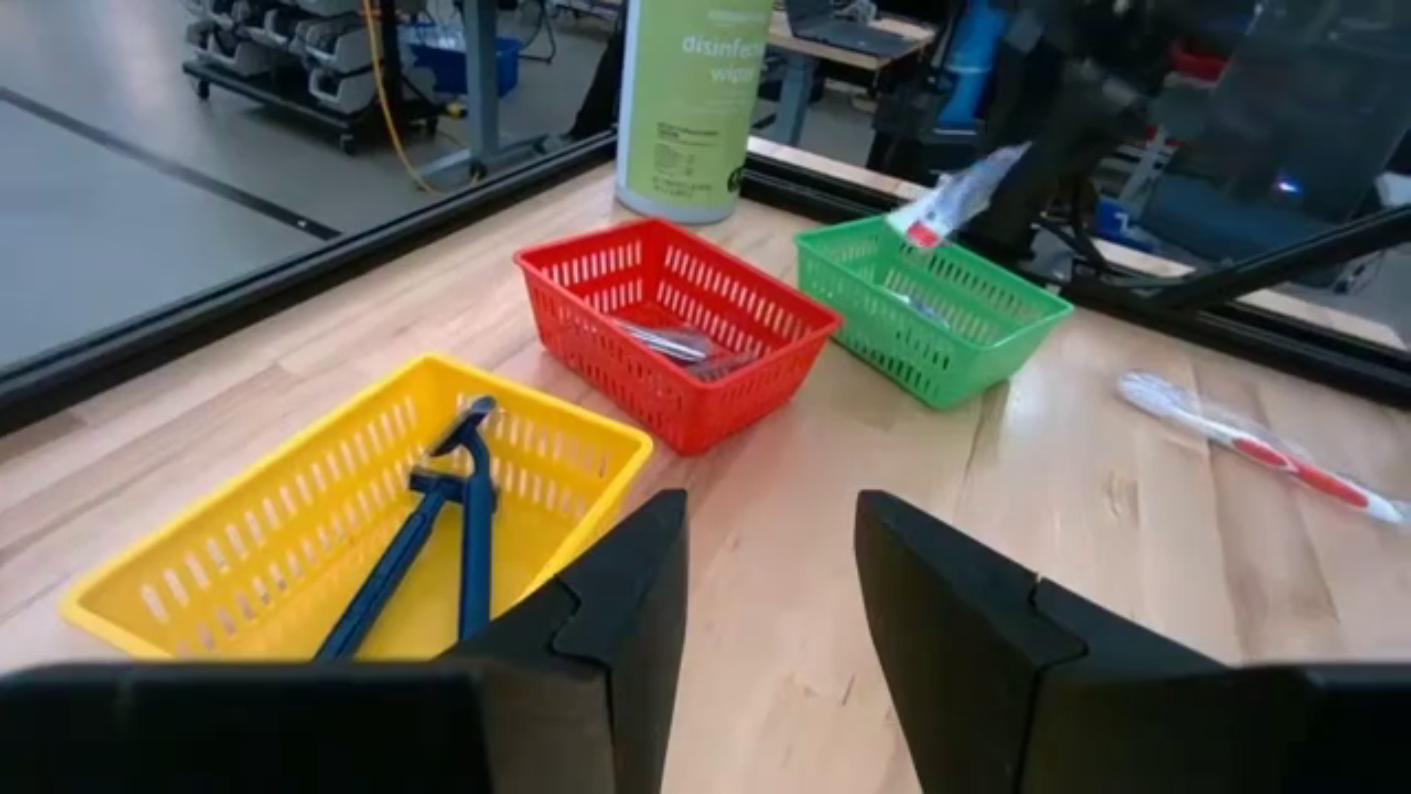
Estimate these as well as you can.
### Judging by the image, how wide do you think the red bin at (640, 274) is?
approximately 163mm

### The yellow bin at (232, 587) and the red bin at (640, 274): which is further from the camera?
the red bin

